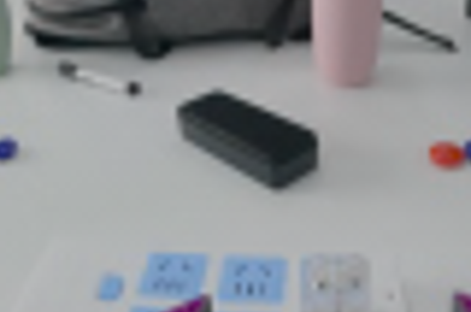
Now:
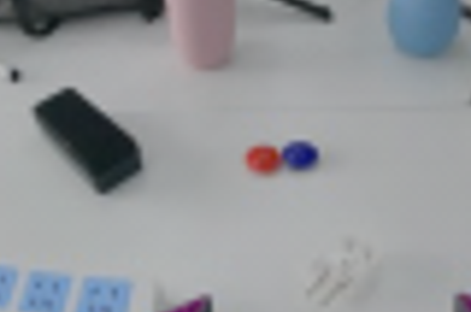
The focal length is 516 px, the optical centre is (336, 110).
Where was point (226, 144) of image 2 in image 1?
[404, 142]
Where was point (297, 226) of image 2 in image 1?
out of view
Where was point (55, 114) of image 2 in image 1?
[211, 112]
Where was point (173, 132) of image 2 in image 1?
[338, 137]
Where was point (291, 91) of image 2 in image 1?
[443, 104]
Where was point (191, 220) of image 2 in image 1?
[388, 211]
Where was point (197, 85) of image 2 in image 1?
[346, 99]
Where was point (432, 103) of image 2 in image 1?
out of view
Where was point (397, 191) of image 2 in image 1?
out of view
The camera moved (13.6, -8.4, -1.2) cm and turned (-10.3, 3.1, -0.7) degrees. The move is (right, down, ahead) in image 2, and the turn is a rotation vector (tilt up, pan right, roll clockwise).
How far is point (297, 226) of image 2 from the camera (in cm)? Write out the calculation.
Same point in image 1: out of view, so can't triangulate
Depth ≈ 40.7 cm
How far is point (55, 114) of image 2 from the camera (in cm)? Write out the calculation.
Same point in image 1: (211, 112)
Lens distortion: too large to triangulate
Depth ≈ 44.7 cm
